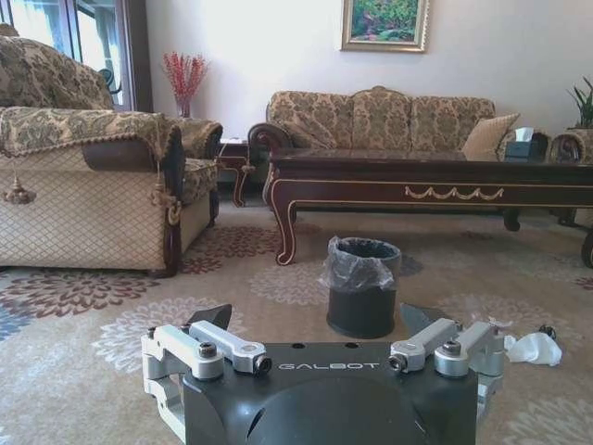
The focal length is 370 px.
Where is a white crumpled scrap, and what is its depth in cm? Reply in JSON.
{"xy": [535, 349], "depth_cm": 101.4}
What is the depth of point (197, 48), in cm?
336.5
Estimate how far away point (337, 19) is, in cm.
331.7
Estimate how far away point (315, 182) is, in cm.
162.4
